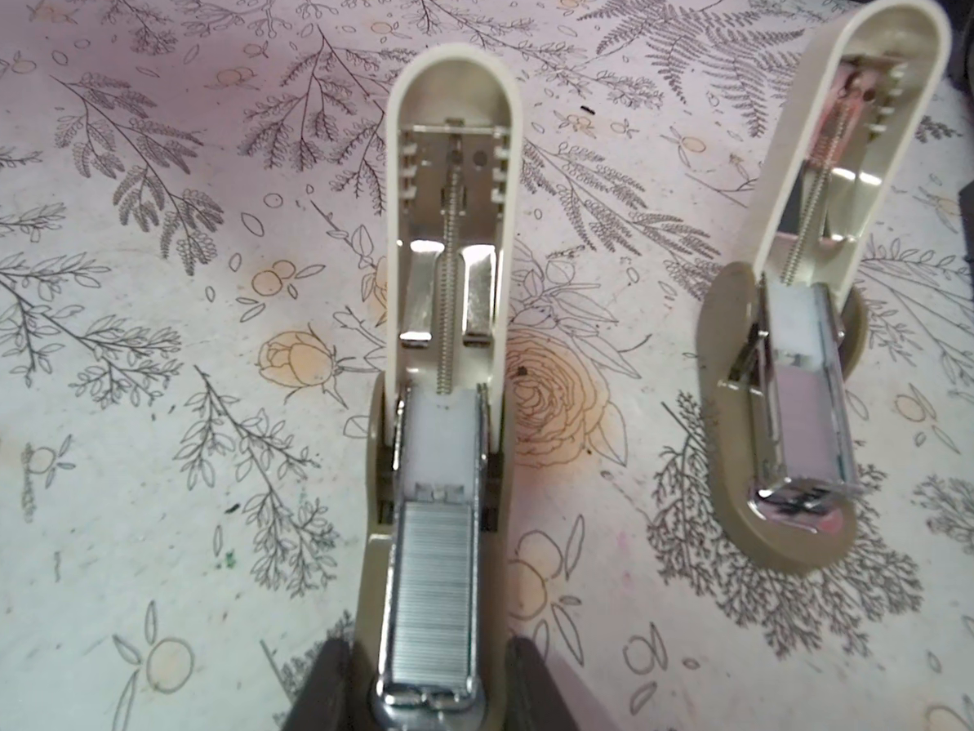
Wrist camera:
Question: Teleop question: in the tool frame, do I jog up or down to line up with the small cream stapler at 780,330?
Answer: up

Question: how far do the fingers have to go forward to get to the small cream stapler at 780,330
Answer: 5.3 centimetres

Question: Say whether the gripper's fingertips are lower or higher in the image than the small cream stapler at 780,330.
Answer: lower

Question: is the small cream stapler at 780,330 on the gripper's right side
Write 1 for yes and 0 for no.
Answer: 1

